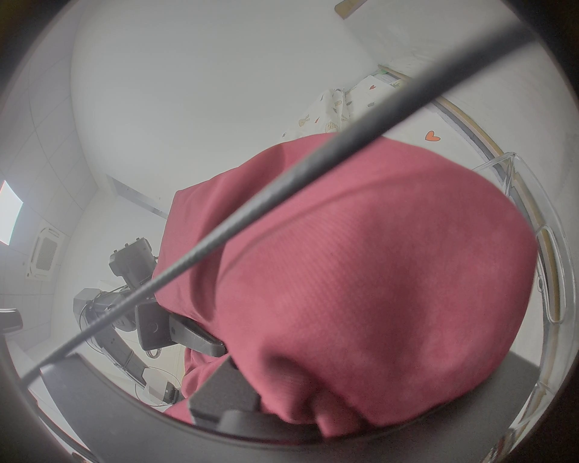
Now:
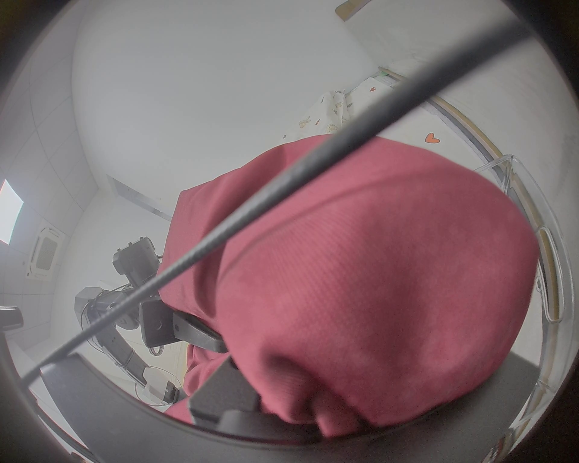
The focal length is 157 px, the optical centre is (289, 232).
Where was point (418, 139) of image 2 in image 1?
[418, 137]
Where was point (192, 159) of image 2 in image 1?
[191, 159]
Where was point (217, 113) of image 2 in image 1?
[216, 112]
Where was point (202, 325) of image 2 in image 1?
[198, 328]
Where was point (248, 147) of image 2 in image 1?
[247, 146]
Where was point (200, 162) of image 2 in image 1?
[199, 161]
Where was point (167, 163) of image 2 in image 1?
[166, 162]
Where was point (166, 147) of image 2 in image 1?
[164, 146]
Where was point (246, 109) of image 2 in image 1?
[245, 108]
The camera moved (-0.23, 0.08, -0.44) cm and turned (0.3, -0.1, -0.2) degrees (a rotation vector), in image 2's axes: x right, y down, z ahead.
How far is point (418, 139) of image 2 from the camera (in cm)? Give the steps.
In image 1: (418, 137)
Lens distortion: too large to triangulate
Estimated depth ≈ 28.8 cm
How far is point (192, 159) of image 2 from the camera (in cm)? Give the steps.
In image 1: (191, 159)
Lens distortion: too large to triangulate
Estimated depth ≈ 124.5 cm
